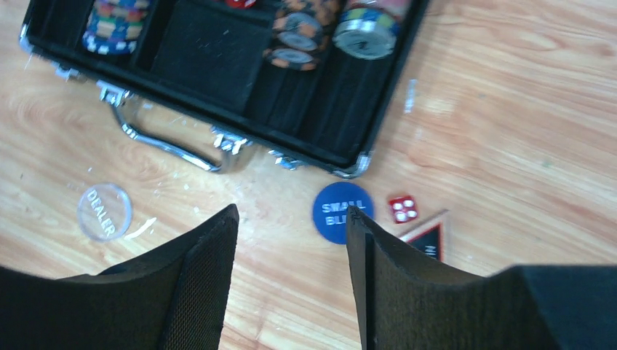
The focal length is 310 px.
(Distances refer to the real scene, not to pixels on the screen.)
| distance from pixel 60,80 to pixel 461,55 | 0.35 m |
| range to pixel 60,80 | 0.29 m |
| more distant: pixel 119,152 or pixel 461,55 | pixel 119,152 |
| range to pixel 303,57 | 0.22 m |
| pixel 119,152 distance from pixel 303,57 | 0.18 m |
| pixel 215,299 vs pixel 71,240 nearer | pixel 215,299 |
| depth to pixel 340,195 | 0.24 m |
